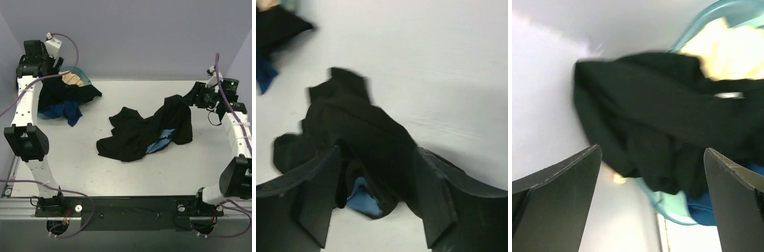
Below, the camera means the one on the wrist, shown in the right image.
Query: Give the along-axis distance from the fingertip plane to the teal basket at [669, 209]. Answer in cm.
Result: That'd be 3.7 centimetres.
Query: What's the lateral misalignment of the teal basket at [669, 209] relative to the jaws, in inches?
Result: 1.0 inches to the right or so.
